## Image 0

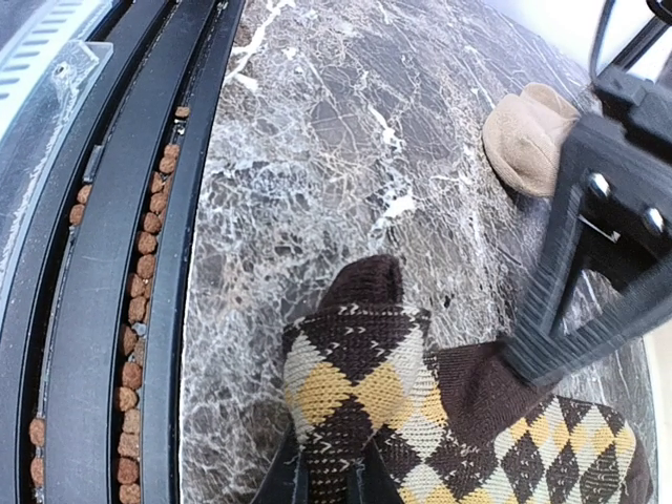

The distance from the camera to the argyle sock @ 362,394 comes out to 7.3 centimeters.
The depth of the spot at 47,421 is 7.3 centimeters.
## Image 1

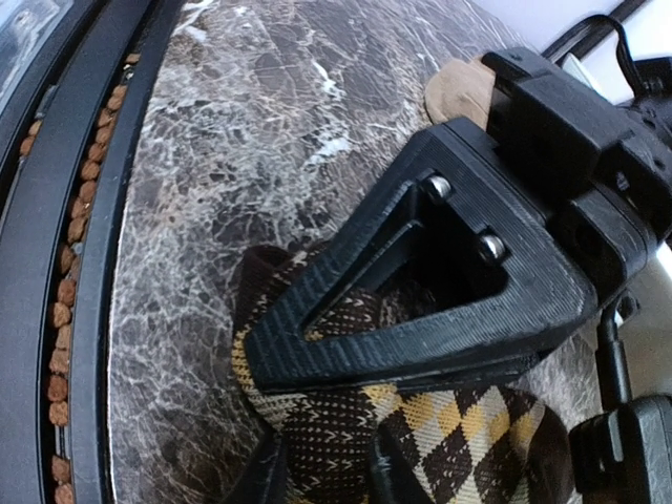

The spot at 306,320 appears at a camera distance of 8.5 centimeters.
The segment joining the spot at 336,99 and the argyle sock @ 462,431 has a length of 16.1 centimeters.
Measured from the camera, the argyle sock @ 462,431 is 11.4 centimeters away.
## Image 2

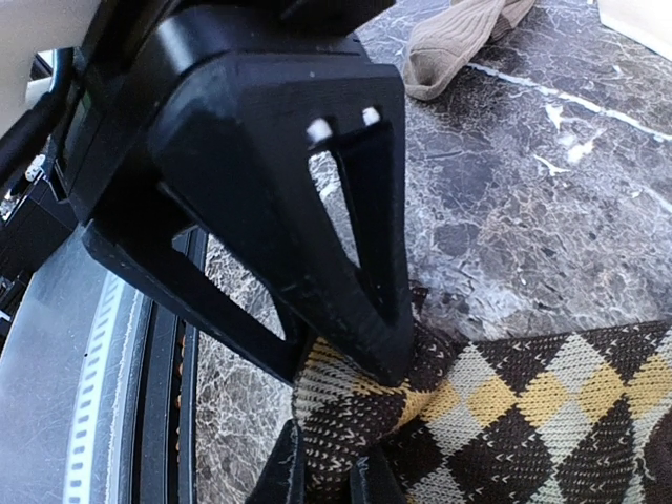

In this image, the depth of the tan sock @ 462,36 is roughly 16.1 centimeters.
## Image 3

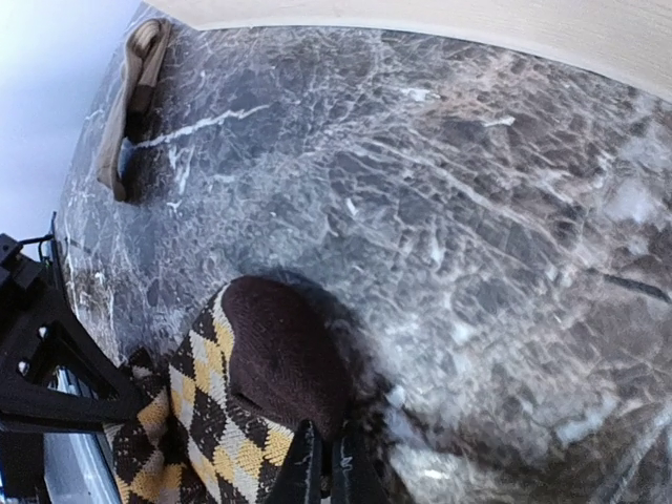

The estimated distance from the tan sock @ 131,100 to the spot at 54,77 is 43.6 centimeters.
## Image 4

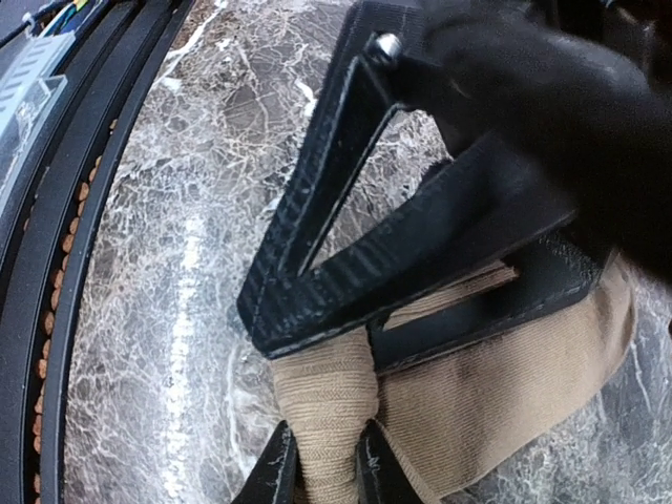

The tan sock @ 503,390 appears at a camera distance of 10.8 centimeters.
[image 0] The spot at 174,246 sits 11.1 centimeters from the camera.
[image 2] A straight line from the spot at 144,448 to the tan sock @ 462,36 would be 27.0 centimeters long.
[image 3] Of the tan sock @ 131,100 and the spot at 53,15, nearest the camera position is the tan sock @ 131,100.
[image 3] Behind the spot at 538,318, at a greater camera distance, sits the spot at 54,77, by 38.6 centimeters.
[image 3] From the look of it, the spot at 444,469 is 7.7 centimeters from the camera.
